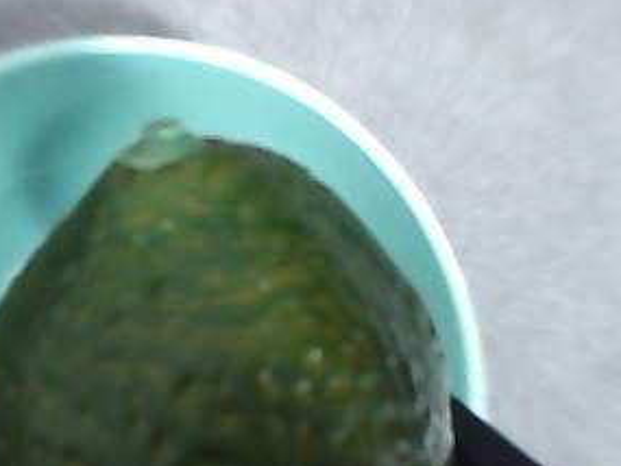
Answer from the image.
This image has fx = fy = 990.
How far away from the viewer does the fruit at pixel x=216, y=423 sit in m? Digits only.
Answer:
0.088
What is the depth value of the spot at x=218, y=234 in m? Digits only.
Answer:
0.100
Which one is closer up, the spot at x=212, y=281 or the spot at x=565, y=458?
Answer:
spot at x=212, y=281
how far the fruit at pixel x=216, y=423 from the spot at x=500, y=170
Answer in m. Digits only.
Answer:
0.168
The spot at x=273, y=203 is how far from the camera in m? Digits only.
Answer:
0.105
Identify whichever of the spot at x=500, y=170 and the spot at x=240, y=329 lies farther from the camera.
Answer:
spot at x=500, y=170
